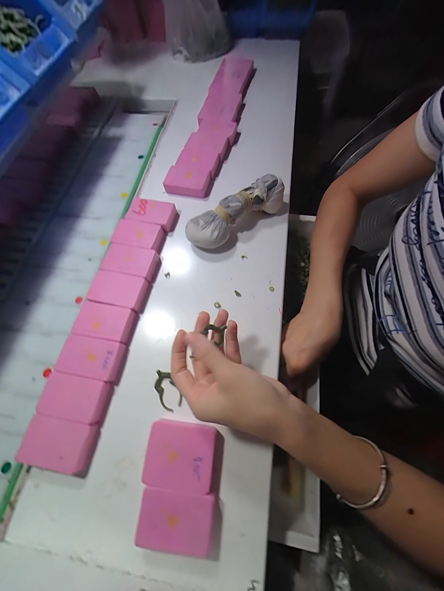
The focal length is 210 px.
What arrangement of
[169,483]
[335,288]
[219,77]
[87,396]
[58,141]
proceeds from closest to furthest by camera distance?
[169,483] → [87,396] → [335,288] → [58,141] → [219,77]

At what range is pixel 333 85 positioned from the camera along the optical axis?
2.196 ft

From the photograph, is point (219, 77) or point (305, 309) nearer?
point (305, 309)

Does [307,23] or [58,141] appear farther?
[307,23]

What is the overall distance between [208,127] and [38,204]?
338 millimetres

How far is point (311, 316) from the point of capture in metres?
0.269

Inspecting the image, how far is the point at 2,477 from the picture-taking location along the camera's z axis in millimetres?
221

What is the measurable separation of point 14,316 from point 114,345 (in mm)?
160

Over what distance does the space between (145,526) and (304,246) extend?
1.413ft

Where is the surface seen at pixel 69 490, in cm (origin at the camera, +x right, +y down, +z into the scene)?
(-15.8, 20.2, 21.8)

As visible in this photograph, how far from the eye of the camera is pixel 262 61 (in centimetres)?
48.9

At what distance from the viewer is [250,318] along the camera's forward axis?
276 millimetres

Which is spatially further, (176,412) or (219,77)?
(219,77)

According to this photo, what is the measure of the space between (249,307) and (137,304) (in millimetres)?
149

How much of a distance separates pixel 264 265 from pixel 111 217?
0.838 feet

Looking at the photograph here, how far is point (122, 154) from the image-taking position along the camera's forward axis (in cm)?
39.7

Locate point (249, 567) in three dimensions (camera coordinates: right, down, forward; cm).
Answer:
(2.5, 24.8, 19.2)

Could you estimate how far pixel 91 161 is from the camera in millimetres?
399

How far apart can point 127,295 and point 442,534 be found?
0.369m

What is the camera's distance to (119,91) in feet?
1.632

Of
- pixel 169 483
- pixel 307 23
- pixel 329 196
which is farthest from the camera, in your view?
pixel 307 23

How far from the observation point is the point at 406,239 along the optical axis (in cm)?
21.1

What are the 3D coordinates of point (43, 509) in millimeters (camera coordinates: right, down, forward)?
(-181, 218, 214)
